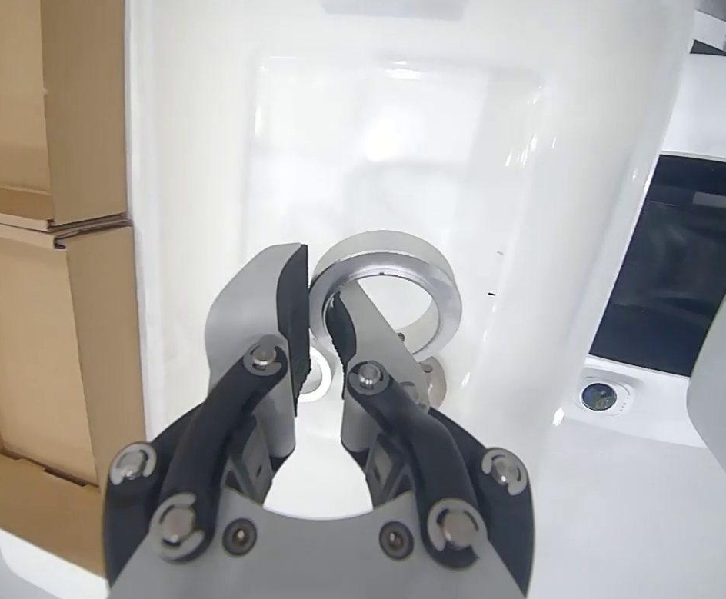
Range to the surface at (261,42), in metres? Return JSON.
Answer:
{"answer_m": 0.211}
How much distance separates the camera from the surface at (463,408), in metres? Return JSON.
Answer:
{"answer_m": 0.276}
Find the distance between the surface at (21,536) and the camera. I need it in metres. Return JSON.
Answer:
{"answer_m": 0.309}
the surface at (599,484) further from lens than the surface at (564,357)
Return JSON.
Answer:
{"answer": true}
How much is the distance from the surface at (475,369) to the surface at (599,484), in metres? Return JSON.
Answer:
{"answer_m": 0.919}
What's the range from the camera to the surface at (170,321), in metres? Return JSON.
Answer:
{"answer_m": 0.285}
